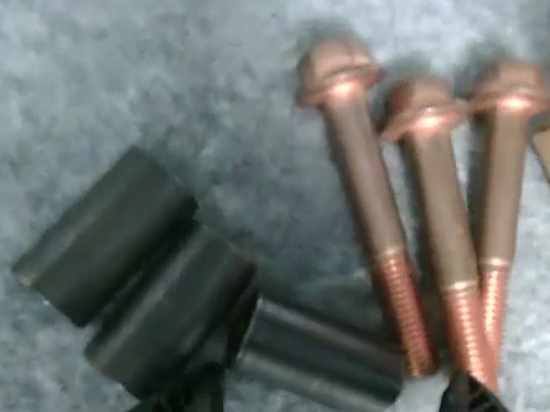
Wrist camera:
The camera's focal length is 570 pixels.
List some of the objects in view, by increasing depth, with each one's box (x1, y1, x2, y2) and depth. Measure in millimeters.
black metal cylinder: [13, 147, 196, 326]; 106 mm
black metal cylinder: [85, 224, 253, 398]; 107 mm
copper flange bolt: [298, 38, 436, 377]; 119 mm
copper flange bolt: [381, 77, 497, 392]; 123 mm

